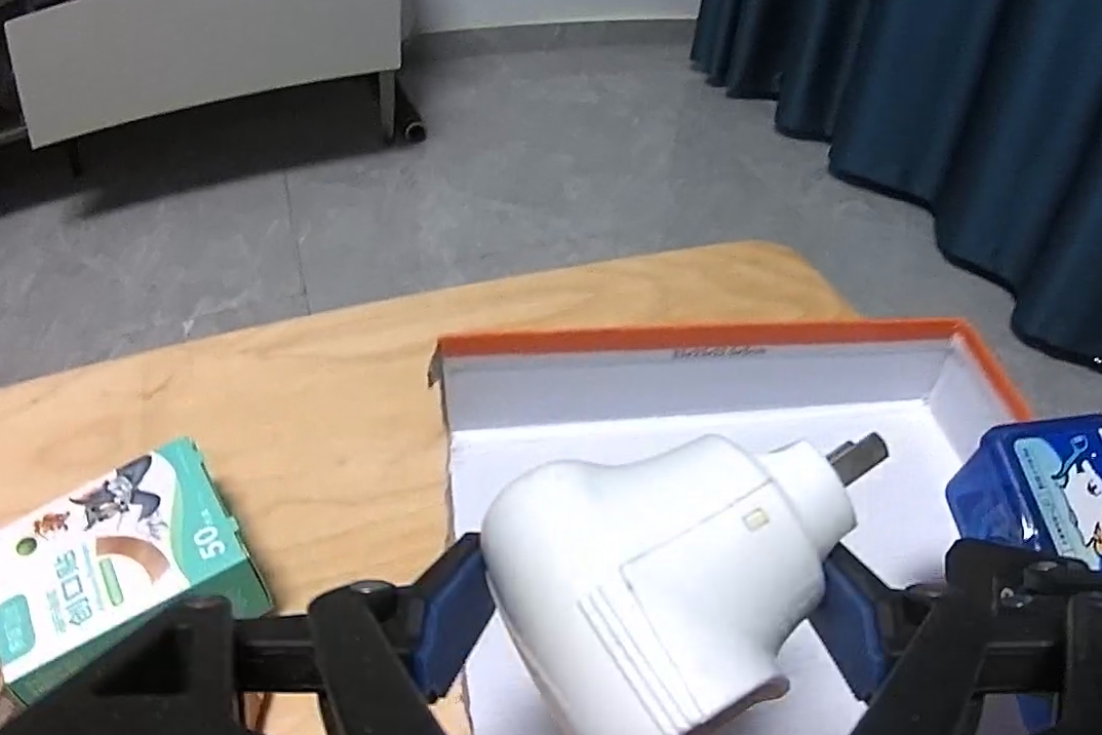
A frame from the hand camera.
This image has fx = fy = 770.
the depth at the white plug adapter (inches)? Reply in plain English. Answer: The depth of the white plug adapter is 4.6 in.
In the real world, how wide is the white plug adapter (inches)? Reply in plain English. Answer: The real-world width of the white plug adapter is close to 2.2 in.
